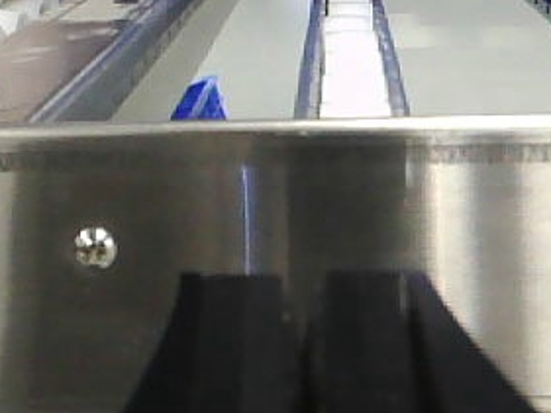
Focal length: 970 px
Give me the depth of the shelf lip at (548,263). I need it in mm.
~200 mm

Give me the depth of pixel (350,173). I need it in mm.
~195 mm

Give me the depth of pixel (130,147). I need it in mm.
~197 mm

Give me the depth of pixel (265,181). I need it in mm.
~196 mm

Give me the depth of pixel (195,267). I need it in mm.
~198 mm

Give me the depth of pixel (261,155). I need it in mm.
~194 mm

